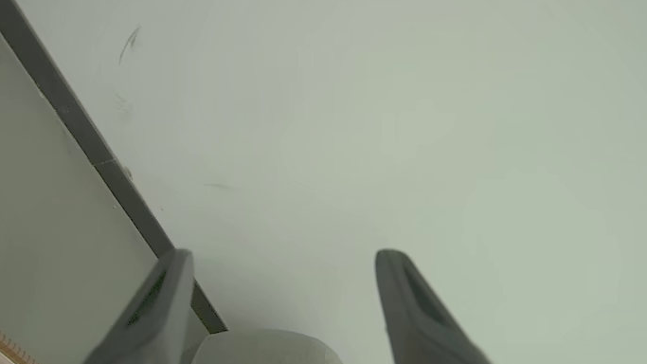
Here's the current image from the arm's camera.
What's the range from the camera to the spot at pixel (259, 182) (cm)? 82.3 cm.
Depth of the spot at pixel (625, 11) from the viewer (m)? 0.668 m.
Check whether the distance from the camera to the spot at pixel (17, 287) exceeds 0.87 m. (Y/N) N.
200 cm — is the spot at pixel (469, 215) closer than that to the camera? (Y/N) Y.
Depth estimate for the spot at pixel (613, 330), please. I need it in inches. 38.9 in.
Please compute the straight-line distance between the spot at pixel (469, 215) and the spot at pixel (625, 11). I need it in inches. 14.8 in.
